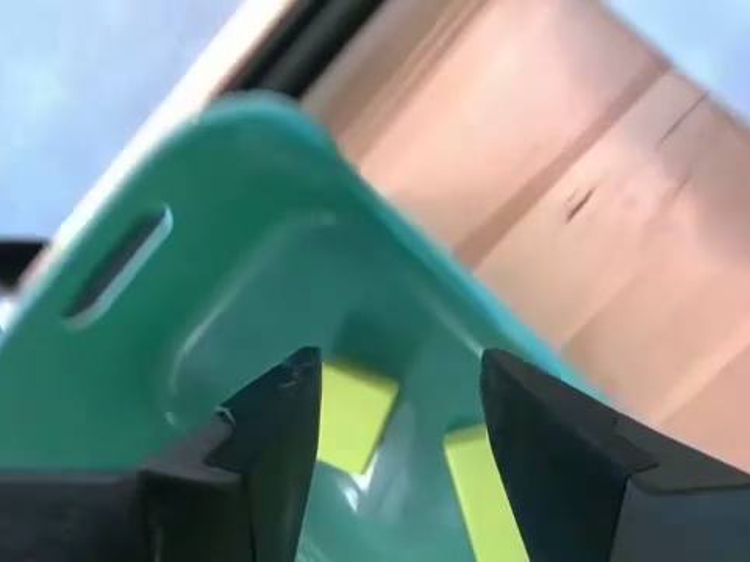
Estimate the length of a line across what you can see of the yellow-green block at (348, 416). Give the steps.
True size ≈ 3.4 cm
Opposite edges: (334, 466), (362, 372)
Size in pixels = √((362 - 334)² + (466 - 372)²) = 98 px
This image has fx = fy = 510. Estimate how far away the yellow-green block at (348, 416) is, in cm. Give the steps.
Distance from the camera = focal length × true size / size in pixels = 510 × 3.4 / 98 = 17.7 cm
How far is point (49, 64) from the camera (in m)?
1.179
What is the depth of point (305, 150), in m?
0.139
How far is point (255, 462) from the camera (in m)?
0.061
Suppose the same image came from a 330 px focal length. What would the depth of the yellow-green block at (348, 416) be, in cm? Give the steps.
Distance from the camera = focal length × true size / size in pixels = 330 × 3.4 / 98 = 11.4 cm
